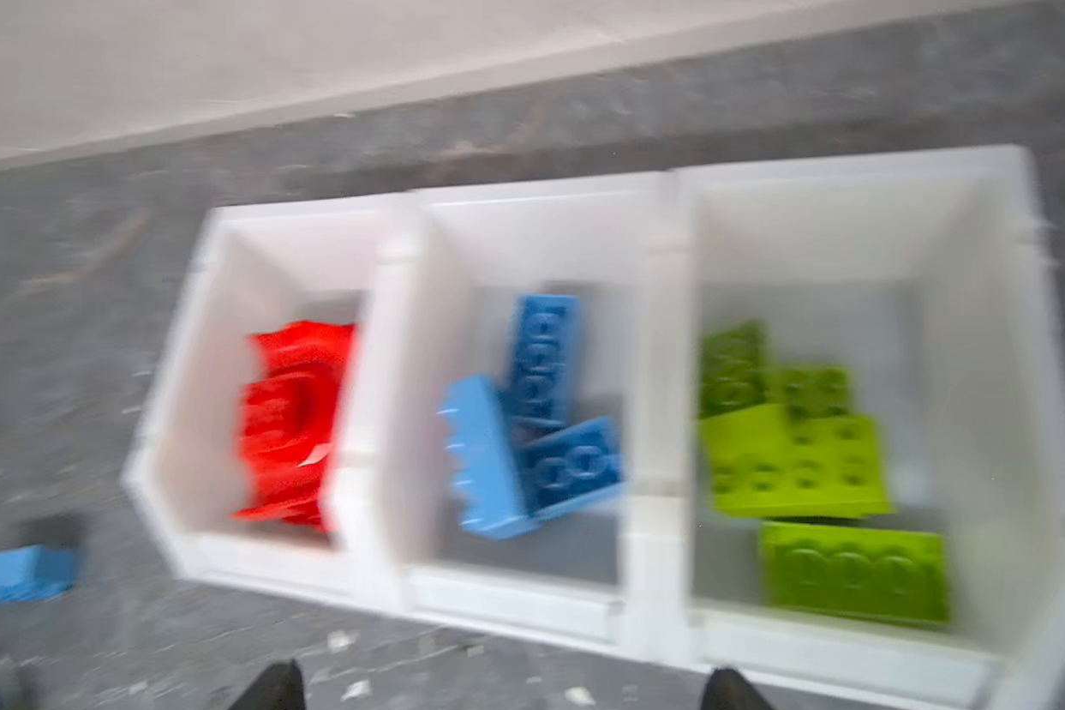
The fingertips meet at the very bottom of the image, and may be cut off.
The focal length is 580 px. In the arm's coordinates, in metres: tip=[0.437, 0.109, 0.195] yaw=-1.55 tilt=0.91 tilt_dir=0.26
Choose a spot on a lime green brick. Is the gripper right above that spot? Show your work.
Lime green brick: at (850, 572)
Going straight down, the gripper lands at: (608, 654)
Offset right in the picture ≈ 0.096 m
Offset up in the picture ≈ 0.028 m
Picture right, in the arm's axes = (cos(yaw), sin(yaw)) = (cos(-1.55), sin(-1.55)) = (0.021, -1.000)
Picture up, in the arm's axes = (-sin(yaw), cos(yaw)) = (1.000, 0.021)
Move = offset right * picture right + offset up * picture up = 0.096 * (0.021, -1.000) + 0.028 * (1.000, 0.021) = (0.030, -0.095) m
Goal = tip + move = (0.437, 0.109) + (0.030, -0.095) = (0.467, 0.014) m
Length of the move = sqrt(0.030^2 + (-0.095)^2) = 0.100 m
Lined up (within 0.02 m)? 0.100 >= 0.02, so no
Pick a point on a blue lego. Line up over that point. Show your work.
Blue lego: at (496, 511)
Going straight down, the gripper lands at: (608, 654)
Offset right in the picture ≈ -0.038 m
Offset up in the picture ≈ 0.050 m
Picture right, in the arm's axes = (cos(yaw), sin(yaw)) = (cos(-1.55), sin(-1.55)) = (0.021, -1.000)
Picture up, in the arm's axes = (-sin(yaw), cos(yaw)) = (1.000, 0.021)
Move = offset right * picture right + offset up * picture up = -0.038 * (0.021, -1.000) + 0.050 * (1.000, 0.021) = (0.049, 0.039) m
Goal = tip + move = (0.437, 0.109) + (0.049, 0.039) = (0.486, 0.148) m
Length of the move = sqrt(0.049^2 + 0.039^2) = 0.063 m
Lined up before the move (within 0.02 m)? 0.063 >= 0.02, so no
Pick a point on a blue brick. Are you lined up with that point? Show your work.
Blue brick: at (33, 572)
Going straight down, the gripper lands at: (608, 654)
Offset right in the picture ≈ -0.331 m
Offset up in the picture ≈ 0.038 m
Picture right, in the arm's axes = (cos(yaw), sin(yaw)) = (cos(-1.55), sin(-1.55)) = (0.021, -1.000)
Picture up, in the arm's axes = (-sin(yaw), cos(yaw)) = (1.000, 0.021)
Move = offset right * picture right + offset up * picture up = -0.331 * (0.021, -1.000) + 0.038 * (1.000, 0.021) = (0.031, 0.332) m
Goal = tip + move = (0.437, 0.109) + (0.031, 0.332) = (0.468, 0.441) m
Length of the move = sqrt(0.031^2 + 0.332^2) = 0.333 m
Lined up (within 0.02 m)? 0.333 >= 0.02, so no
